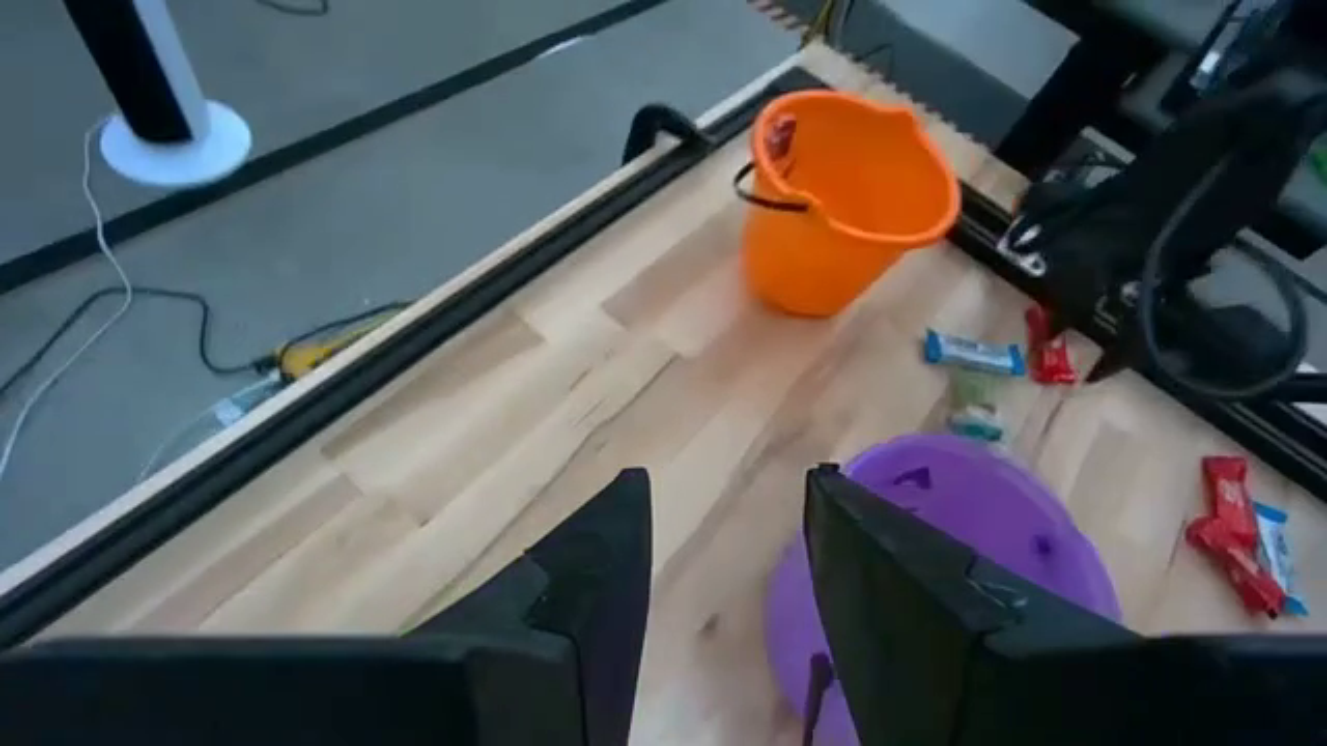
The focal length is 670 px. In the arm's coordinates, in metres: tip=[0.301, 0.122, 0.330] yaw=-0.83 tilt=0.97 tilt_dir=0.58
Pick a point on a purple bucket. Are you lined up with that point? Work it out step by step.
Purple bucket: pixel (938, 475)
Where the gripper would land, going straight down: (553, 738)
Gap right in the picture ≈ 0.215 m
Gap up in the picture ≈ 0.139 m
Picture right, in the arm's axes = (cos(yaw), sin(yaw)) = (cos(-0.83), sin(-0.83)) = (0.675, -0.738)
Picture up, in the arm's axes = (-sin(yaw), cos(yaw)) = (0.738, 0.675)
Move = gap right * picture right + gap up * picture up = 0.215 * (0.675, -0.738) + 0.139 * (0.738, 0.675) = (0.248, -0.065) m
Goal = tip + move = (0.301, 0.122) + (0.248, -0.065) = (0.549, 0.057) m
Length of the move = sqrt(0.248^2 + (-0.065)^2) = 0.256 m
Lined up (within 0.02 m)? 0.256 >= 0.02, so no
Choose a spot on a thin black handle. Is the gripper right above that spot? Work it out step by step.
Thin black handle: pixel (757, 199)
Where the gripper would land, going straight down: (553, 738)
Gap right in the picture ≈ 0.105 m
Gap up in the picture ≈ 0.338 m
Picture right, in the arm's axes = (cos(yaw), sin(yaw)) = (cos(-0.83), sin(-0.83)) = (0.675, -0.738)
Picture up, in the arm's axes = (-sin(yaw), cos(yaw)) = (0.738, 0.675)
Move = gap right * picture right + gap up * picture up = 0.105 * (0.675, -0.738) + 0.338 * (0.738, 0.675) = (0.320, 0.151) m
Goal = tip + move = (0.301, 0.122) + (0.320, 0.151) = (0.621, 0.273) m
Length of the move = sqrt(0.320^2 + 0.151^2) = 0.354 m
Lined up (within 0.02 m)? 0.354 >= 0.02, so no
